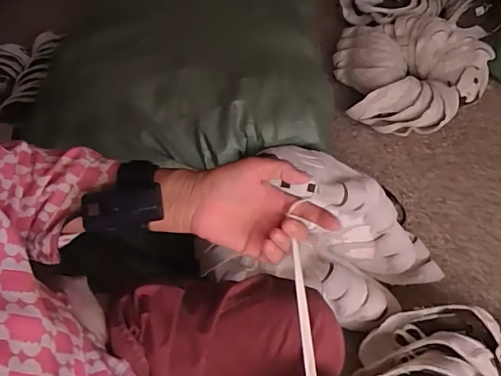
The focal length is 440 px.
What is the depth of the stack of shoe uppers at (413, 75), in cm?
118.8
